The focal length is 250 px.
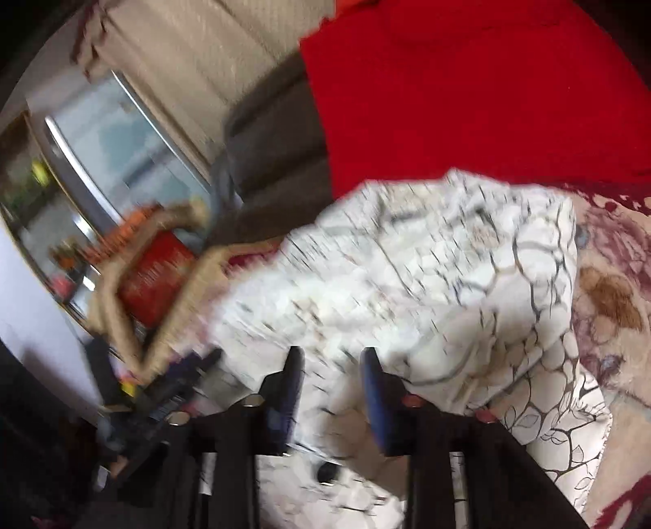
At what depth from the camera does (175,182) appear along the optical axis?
106.6 centimetres

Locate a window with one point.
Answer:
(121, 134)

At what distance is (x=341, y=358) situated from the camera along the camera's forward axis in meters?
0.203

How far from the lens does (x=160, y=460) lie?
49mm

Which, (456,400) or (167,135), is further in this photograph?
(167,135)

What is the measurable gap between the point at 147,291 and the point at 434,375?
0.820 m

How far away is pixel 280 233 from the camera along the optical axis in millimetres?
666

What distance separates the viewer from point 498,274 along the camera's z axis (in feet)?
0.562

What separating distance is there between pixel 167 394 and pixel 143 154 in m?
1.366

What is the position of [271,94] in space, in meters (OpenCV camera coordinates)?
(-0.175, -0.578, 0.592)

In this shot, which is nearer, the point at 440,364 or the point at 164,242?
the point at 440,364

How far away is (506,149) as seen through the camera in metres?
0.282

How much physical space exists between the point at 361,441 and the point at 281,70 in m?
0.850

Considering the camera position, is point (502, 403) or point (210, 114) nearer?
point (502, 403)

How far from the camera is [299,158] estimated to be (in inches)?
23.77

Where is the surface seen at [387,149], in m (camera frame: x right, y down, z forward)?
(0.109, -0.251, 0.415)

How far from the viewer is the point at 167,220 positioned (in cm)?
69.7

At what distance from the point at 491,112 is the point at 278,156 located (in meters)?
0.560
